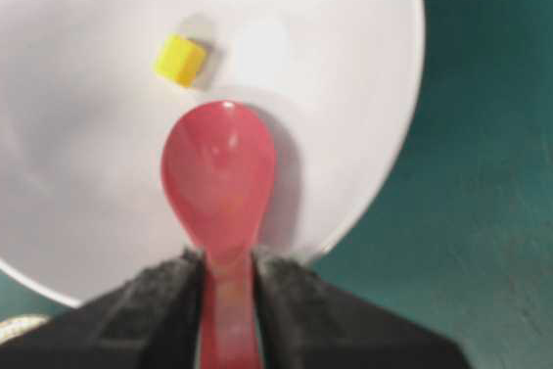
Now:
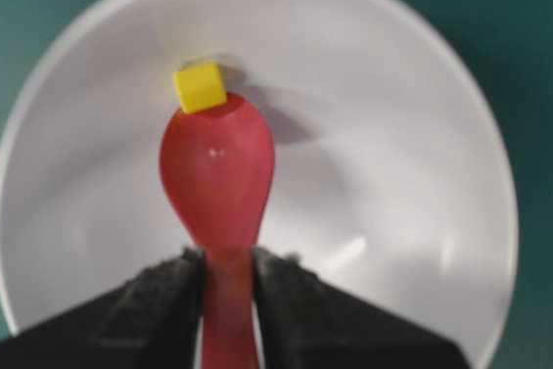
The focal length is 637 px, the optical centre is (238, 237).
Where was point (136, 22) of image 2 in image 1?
out of view
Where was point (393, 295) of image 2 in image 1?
[328, 97]
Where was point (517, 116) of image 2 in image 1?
out of view
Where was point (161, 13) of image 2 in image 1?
out of view
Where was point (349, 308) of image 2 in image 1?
on the gripper
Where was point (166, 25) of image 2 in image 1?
out of view
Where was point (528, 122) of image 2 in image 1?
out of view
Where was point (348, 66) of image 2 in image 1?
out of view
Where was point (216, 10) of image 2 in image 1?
out of view
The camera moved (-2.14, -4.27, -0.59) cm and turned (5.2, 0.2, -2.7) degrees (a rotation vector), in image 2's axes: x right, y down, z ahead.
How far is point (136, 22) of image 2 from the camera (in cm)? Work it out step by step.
Same point in image 1: out of view, so can't triangulate
Depth by eye ~ 18.6 cm
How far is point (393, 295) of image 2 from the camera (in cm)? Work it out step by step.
Same point in image 1: (328, 97)
Lens distortion: small
Without the rotation = (328, 97) rotated by (-5.2, -0.2, 2.7) degrees = (329, 161)
Parallax in y = 161 - 295 = -134 px
Pixels from centre = 161 - 237 = -76 px
Depth = (focal length * move down - pixels from centre * move ahead) / parallax = (637 * (-4.27) - (-76) * (-0.59)) / (-134) = (-2719.99 - 44.84) / (-134) = -2764.83 / (-134) = 20.6 cm
